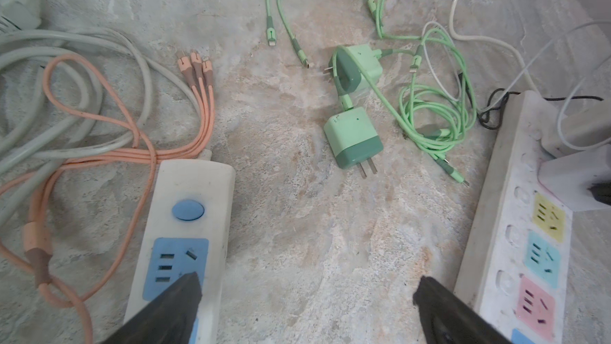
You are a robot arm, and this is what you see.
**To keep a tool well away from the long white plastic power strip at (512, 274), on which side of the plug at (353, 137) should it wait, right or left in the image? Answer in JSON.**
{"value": "left"}

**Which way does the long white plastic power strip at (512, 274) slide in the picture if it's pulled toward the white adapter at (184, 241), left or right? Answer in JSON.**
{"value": "left"}

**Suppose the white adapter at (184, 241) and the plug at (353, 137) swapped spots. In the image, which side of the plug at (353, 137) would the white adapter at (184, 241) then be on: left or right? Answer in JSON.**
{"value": "right"}

